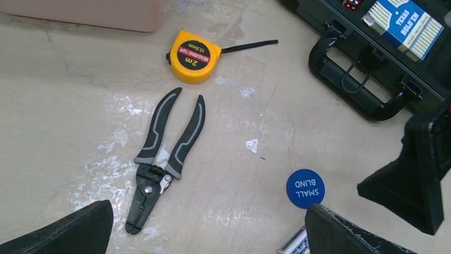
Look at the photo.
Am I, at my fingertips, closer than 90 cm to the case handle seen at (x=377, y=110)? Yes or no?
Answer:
Yes
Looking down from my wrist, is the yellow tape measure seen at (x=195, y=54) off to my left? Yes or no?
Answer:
Yes
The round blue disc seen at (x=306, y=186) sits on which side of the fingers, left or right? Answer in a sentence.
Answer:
With the gripper as reference, the round blue disc seen at (x=306, y=186) sits to the right.
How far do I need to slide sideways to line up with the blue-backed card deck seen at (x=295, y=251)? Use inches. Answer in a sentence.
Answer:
The horizontal offset in the image from the tool tip to the blue-backed card deck seen at (x=295, y=251) is 3 in right.
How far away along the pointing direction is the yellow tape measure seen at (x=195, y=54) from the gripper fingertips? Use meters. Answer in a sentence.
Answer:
Counting only the direction the gripper points, the yellow tape measure seen at (x=195, y=54) is ahead of the jaw tips by 0.27 m.
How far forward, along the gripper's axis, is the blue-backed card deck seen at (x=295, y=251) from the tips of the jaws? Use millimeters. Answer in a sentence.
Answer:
The axial distance from the jaws to the blue-backed card deck seen at (x=295, y=251) is 81 mm.
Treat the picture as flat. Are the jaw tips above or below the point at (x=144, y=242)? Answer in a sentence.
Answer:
The jaw tips appear above the point at (x=144, y=242) in the picture.
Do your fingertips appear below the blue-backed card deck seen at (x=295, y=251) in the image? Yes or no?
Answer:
No.
